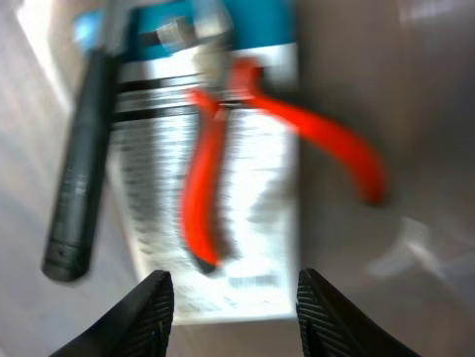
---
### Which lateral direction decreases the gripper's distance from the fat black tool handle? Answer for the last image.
Left

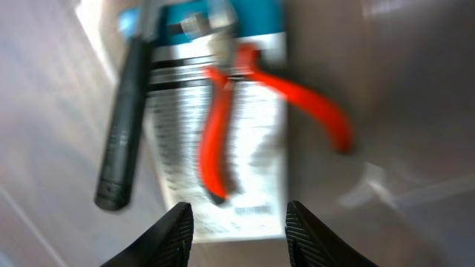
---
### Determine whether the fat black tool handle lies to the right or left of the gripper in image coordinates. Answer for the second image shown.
Left

